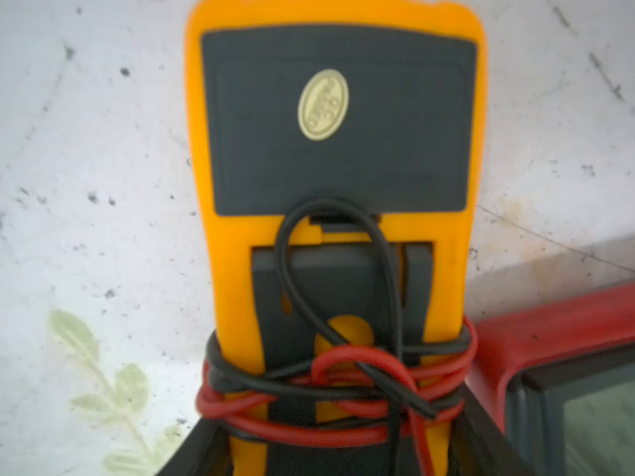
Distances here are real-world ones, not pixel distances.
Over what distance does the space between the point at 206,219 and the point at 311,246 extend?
0.076 ft

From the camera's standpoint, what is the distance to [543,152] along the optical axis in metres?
0.091

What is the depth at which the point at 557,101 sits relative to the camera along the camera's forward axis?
0.087 m

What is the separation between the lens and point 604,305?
0.286 ft

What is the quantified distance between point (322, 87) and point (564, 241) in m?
0.112

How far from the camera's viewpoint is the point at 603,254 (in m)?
0.100

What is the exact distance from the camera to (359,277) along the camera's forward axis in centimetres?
6.0

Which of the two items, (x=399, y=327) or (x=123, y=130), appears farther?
(x=123, y=130)

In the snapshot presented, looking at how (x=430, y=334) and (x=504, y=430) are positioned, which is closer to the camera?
(x=430, y=334)

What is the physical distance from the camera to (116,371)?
11.9 cm

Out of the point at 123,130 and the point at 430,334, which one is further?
the point at 123,130

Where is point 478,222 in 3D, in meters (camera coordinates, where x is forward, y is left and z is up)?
(0.098, -0.062, 0.006)

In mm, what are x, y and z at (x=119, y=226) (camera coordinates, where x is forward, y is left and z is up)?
(104, 72, 4)

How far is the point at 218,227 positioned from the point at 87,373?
110mm

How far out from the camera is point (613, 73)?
84 millimetres

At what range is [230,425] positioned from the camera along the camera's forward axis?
6.7 centimetres

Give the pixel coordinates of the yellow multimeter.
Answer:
(334, 165)

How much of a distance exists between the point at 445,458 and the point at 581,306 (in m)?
0.077
